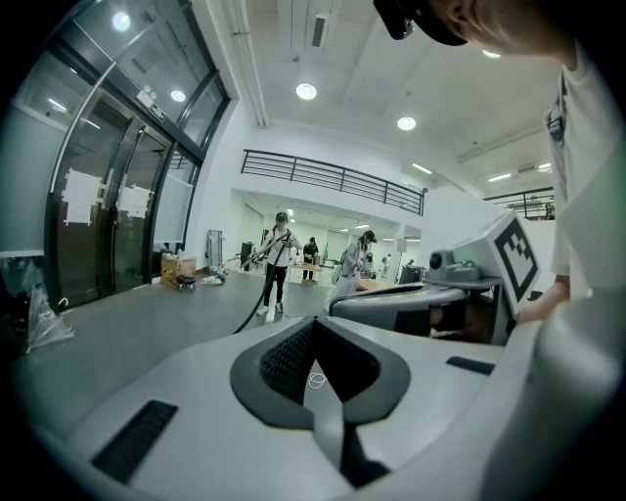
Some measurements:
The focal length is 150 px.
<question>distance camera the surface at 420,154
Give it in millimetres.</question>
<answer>4249 mm, roughly.</answer>
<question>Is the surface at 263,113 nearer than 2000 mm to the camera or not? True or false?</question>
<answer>false</answer>
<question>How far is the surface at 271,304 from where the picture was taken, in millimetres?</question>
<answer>2544 mm.</answer>
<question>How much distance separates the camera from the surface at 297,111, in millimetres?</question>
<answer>The camera is 3588 mm from the surface at 297,111.</answer>
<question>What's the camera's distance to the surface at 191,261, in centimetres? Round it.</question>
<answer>240 cm, roughly.</answer>
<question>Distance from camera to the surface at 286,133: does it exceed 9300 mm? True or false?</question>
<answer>false</answer>
